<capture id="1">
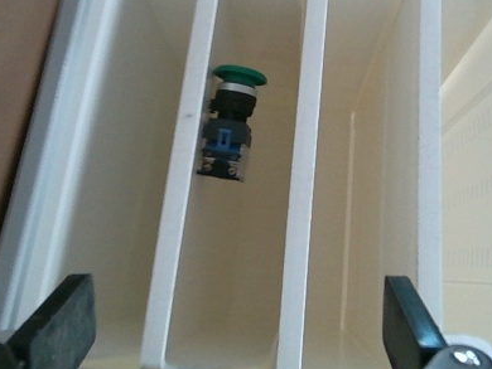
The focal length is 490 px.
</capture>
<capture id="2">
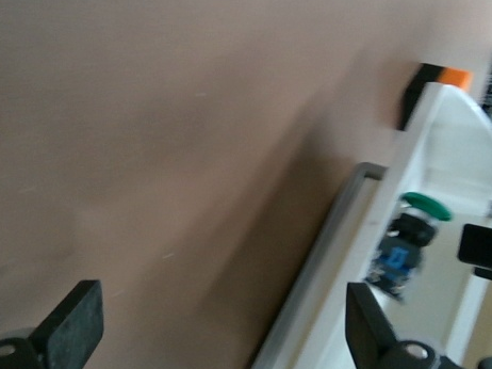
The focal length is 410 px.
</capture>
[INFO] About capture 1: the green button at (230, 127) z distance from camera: 12.9 inches
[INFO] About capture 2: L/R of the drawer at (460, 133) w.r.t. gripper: right
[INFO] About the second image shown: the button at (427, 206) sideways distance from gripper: 5.6 inches to the right
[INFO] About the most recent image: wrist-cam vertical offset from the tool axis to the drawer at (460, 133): 2.3 inches up
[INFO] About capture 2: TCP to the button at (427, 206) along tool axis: 5.8 inches
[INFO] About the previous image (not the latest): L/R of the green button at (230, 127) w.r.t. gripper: left
